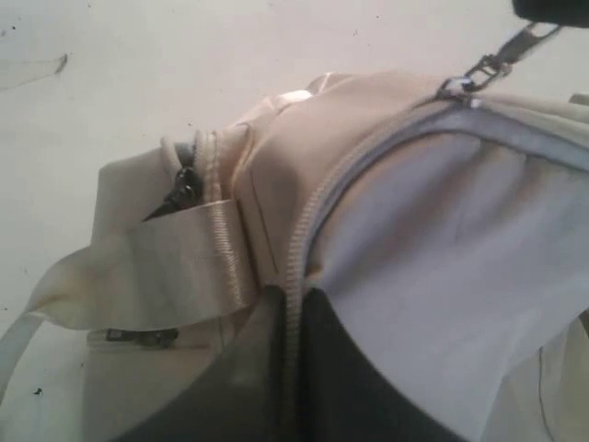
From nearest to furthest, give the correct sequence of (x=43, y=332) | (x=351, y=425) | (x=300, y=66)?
(x=351, y=425) < (x=43, y=332) < (x=300, y=66)

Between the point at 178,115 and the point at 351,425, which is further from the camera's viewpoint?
the point at 178,115

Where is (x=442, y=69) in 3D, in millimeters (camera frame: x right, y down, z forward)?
(137, -121, 420)

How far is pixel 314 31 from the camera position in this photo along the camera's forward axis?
0.387m

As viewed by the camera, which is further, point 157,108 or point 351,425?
point 157,108

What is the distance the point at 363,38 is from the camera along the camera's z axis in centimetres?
40.3

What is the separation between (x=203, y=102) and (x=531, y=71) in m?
0.334

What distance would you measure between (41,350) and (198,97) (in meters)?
0.189

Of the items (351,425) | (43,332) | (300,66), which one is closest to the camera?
(351,425)

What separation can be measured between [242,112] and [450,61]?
21.5 centimetres

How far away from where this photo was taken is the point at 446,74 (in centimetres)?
42.0

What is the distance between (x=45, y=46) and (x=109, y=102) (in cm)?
5.7

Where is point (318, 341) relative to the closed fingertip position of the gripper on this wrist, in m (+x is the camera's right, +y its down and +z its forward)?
(0.006, -0.004, -0.031)

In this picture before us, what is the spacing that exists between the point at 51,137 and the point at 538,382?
0.326 m

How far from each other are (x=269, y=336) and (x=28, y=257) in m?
0.226

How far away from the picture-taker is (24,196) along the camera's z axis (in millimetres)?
272

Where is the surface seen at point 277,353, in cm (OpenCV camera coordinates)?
(-0.3, 2.9, 8.8)

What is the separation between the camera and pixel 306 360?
3.46 inches

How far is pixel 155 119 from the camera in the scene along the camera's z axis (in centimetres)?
31.4

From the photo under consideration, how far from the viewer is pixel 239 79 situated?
0.347m

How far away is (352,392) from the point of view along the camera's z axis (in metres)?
0.072

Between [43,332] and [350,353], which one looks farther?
[43,332]

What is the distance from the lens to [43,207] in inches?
10.76

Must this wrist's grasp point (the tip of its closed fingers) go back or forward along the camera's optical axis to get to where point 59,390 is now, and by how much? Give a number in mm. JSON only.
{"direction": "forward", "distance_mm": 123}

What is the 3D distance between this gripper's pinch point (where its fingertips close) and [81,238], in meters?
0.199

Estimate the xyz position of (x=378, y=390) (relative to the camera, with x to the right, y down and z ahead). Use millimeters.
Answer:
(14, 31, 73)

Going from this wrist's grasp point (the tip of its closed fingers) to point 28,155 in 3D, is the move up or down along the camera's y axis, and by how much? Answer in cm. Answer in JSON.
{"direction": "up", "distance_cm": 6.0}
